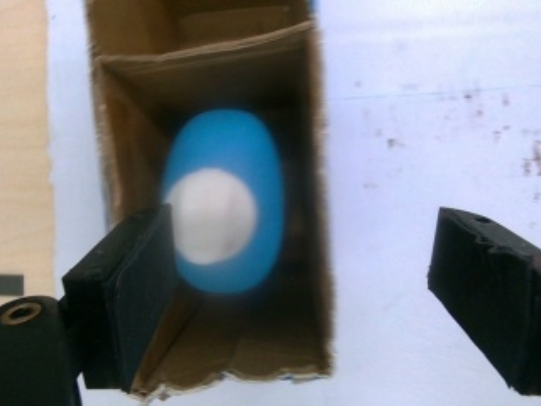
**camera-to-spot at [382, 190] minus camera-to-blue bottle at [224, 210] in cm? Return JSON.**
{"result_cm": 19.1}

**camera-to-spot at [161, 327] minus camera-to-spot at [129, 186] in cm? Return JSON.**
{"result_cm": 3.4}

**camera-to-spot at [171, 381] minus camera-to-spot at [125, 381] in cm? Return JSON.**
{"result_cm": 10.0}

**camera-to-spot at [222, 213] minus camera-to-spot at [151, 219] in cm? Return JSON.**
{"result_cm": 4.0}

**What's the 3D distance the blue bottle at [224, 210] to the spot at [382, 190] in cm? Return JSON.**
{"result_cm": 22.3}

**How far apart are the spot at [171, 381] and the spot at [161, 327] in real space, point to point in cm? Return JSON.**
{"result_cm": 4.5}

**How long would a straight line from the spot at [125, 381] to the spot at [222, 213] be in cm? Return JSON.**
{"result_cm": 6.7}

